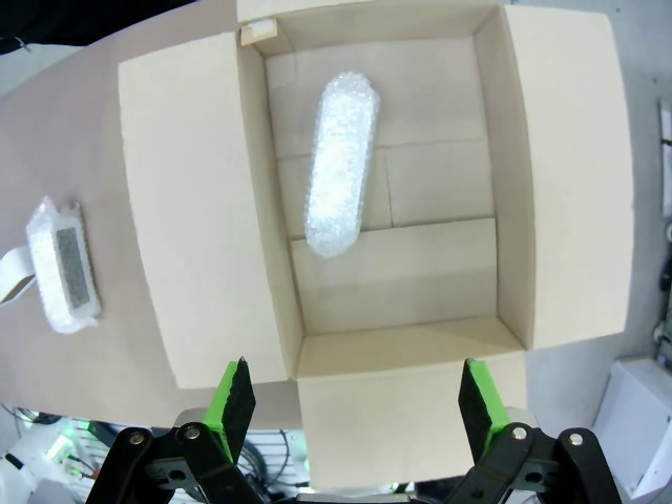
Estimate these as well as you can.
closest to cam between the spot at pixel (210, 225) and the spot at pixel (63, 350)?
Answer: The spot at pixel (210, 225)
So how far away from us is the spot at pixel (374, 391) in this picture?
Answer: 374 millimetres
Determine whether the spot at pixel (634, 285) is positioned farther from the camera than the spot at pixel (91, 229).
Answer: Yep
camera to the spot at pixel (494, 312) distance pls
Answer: 453 millimetres
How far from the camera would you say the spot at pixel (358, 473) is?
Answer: 366 millimetres
